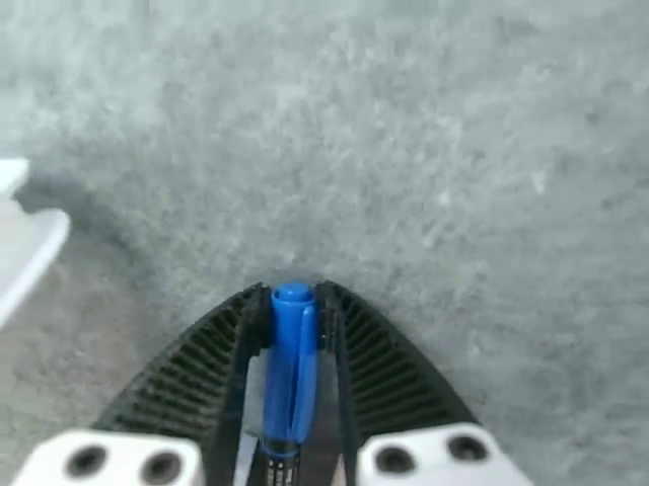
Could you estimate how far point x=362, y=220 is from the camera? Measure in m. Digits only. 0.115
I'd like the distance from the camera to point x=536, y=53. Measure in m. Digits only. 0.102
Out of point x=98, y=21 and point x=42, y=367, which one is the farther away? point x=42, y=367
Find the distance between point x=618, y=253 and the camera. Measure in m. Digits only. 0.109
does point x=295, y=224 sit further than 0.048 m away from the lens Yes.
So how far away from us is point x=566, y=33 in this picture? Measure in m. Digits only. 0.100
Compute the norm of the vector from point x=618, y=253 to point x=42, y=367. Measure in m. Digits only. 0.159
